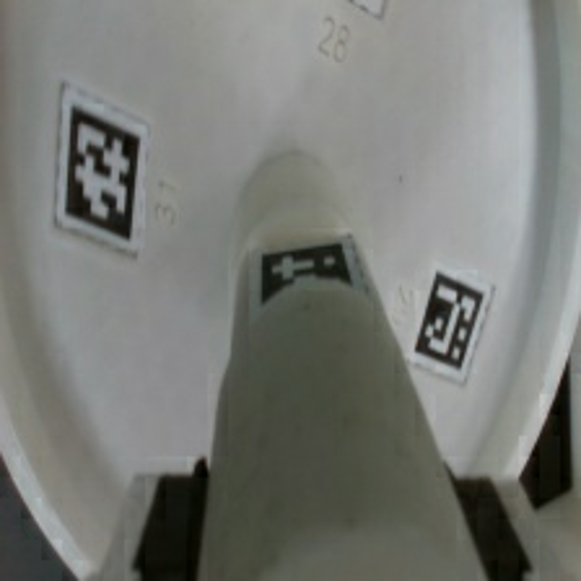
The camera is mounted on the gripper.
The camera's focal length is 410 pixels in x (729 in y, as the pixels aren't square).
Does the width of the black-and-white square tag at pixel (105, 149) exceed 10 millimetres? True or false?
True
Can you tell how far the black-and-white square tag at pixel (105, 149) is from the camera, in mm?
Somewhere near 126 millimetres.
